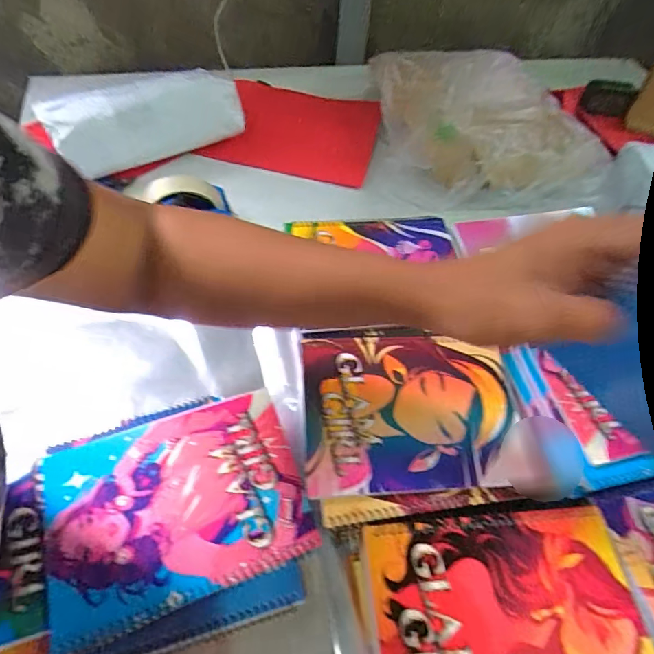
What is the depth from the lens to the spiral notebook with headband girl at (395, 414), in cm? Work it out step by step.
Edge pixels: (305, 413), (515, 413)
Real span parallel to the image plane ~ 19.2 cm
Span in the image = 515 - 305 = 210 px
Focal length ~ 420 px
Distance from the camera = focal length * real span / span in the image = 420 * 19.2 / 210 = 38.4 cm
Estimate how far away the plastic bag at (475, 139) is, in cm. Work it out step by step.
Edge pixels: (389, 144), (599, 139)
Real span parallel to the image plane ~ 32.0 cm
Span in the image = sqrt((599 - 389)**2 + (144 - 139)**2) = 210 px
Distance from the camera = focal length * real span / span in the image = 420 * 32.0 / 210 = 64.0 cm
